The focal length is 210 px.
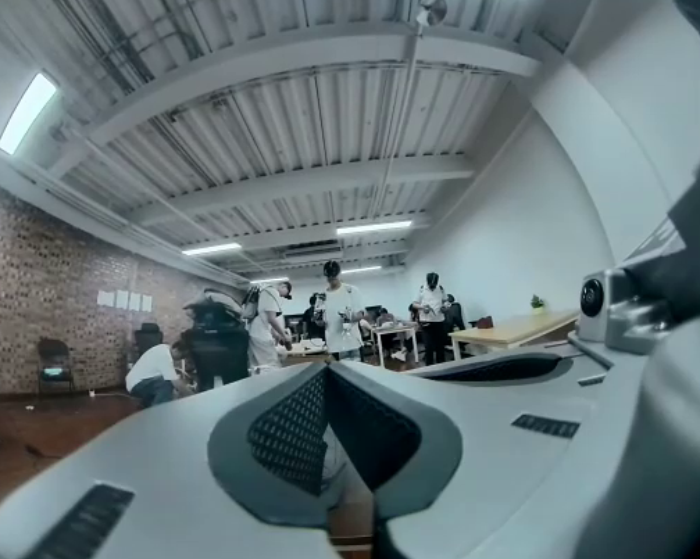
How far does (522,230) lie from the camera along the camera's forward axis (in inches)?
81.61

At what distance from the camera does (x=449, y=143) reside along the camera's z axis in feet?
7.67

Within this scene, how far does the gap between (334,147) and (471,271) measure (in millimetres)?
2846

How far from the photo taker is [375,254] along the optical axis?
15.781 ft

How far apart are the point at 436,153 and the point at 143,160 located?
380.2 cm

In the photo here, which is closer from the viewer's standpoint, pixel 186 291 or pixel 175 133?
pixel 175 133

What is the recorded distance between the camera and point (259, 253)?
178.51 inches

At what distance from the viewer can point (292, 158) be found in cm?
220.6

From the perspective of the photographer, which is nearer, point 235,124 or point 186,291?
point 235,124

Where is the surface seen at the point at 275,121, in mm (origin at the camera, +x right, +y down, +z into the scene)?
(-713, -1559, 1631)

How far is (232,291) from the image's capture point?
4856mm

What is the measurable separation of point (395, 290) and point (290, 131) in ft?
13.13

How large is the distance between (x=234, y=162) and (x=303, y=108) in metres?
1.11

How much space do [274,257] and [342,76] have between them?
3.89 meters

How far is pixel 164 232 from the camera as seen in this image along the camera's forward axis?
306.2 cm

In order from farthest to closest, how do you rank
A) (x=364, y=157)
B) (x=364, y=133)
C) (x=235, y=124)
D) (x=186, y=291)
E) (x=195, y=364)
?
(x=186, y=291)
(x=364, y=157)
(x=364, y=133)
(x=235, y=124)
(x=195, y=364)

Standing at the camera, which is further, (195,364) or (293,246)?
(293,246)

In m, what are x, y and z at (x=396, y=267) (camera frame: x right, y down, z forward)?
(1.092, -0.283, 4.875)

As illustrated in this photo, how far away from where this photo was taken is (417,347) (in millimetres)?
4620

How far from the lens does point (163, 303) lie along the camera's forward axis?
3170 millimetres

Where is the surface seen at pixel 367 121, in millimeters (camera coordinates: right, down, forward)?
(221, -1668, 1853)

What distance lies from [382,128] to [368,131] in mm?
161

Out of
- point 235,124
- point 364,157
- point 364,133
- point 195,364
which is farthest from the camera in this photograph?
point 364,157
